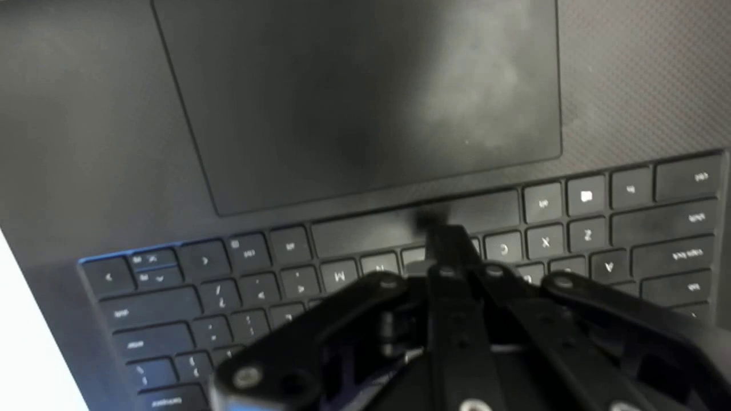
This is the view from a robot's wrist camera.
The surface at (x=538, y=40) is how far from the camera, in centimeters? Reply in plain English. The z-distance from the camera to the surface at (x=538, y=40) is 15.8 centimeters.
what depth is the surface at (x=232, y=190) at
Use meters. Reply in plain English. The z-distance from the camera to the surface at (x=232, y=190) is 0.174 meters.
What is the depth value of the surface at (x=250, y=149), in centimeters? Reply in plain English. From where the picture was taken, the surface at (x=250, y=149) is about 16.9 centimeters away.
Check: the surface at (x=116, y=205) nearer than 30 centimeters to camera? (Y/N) Y
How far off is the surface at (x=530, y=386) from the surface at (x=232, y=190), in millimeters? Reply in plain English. The straight-line distance between the surface at (x=232, y=190) and the surface at (x=530, y=386) is 133 millimeters.
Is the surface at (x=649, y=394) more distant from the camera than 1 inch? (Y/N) Y
